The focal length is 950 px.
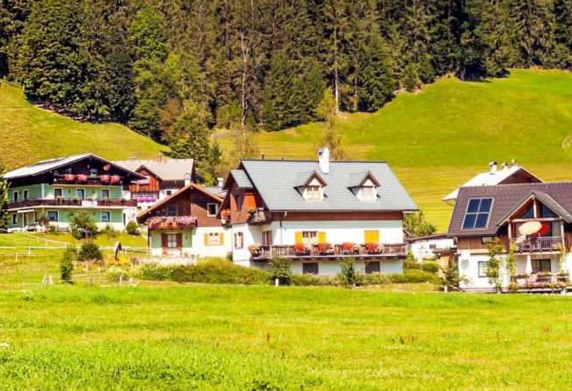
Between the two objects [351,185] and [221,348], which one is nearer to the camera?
[221,348]

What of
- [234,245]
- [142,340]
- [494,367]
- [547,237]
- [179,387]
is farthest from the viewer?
[234,245]

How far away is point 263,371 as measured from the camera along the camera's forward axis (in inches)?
703

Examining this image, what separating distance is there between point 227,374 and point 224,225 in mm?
60915

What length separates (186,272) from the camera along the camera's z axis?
57.2 m

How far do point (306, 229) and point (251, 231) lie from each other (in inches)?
199

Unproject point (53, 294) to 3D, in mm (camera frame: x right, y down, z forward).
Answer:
(-9000, 3830, 37286)

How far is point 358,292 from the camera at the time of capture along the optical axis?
4323 centimetres

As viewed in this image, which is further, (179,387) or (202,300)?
(202,300)

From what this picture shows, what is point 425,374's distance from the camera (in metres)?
18.7

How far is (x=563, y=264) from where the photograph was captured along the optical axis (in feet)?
205

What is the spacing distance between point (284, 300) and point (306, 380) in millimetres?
22942

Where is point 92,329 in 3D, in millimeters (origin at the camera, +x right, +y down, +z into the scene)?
(-5432, 3749, 26970)

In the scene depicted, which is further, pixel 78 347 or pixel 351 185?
pixel 351 185

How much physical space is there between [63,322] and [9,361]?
10.1 m

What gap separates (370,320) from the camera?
3156 cm

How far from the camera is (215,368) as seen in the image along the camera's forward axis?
17.8 meters

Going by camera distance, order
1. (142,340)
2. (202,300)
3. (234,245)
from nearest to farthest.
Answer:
(142,340)
(202,300)
(234,245)

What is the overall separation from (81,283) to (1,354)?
30.2 metres

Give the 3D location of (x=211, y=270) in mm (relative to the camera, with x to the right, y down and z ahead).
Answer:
(-4457, 4493, 57635)

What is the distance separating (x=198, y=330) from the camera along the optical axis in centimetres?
2695

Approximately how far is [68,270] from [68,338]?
2478 cm

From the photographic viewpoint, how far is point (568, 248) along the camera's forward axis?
62245 millimetres
